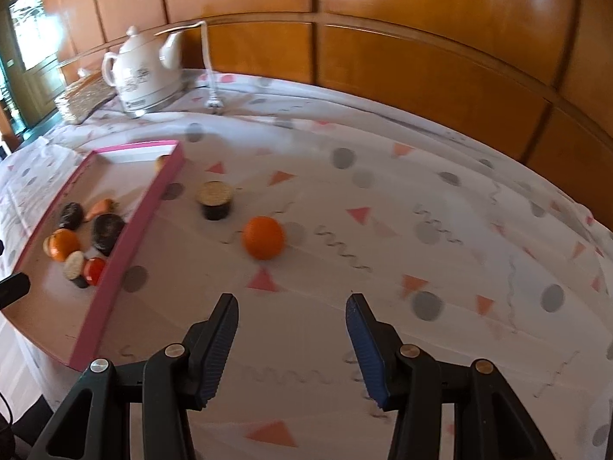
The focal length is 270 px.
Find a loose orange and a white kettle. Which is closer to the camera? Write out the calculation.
Loose orange: at (264, 238), depth ≈ 22.8 cm
White kettle: at (144, 76), depth ≈ 40.2 cm
Compare the depths: 22.8 < 40.2
Closer: loose orange
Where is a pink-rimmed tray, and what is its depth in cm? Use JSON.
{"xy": [125, 247], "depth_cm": 22.9}
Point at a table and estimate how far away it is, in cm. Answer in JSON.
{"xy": [449, 273], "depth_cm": 23.3}
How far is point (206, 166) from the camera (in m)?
0.332
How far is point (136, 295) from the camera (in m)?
0.221
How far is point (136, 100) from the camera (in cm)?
43.5
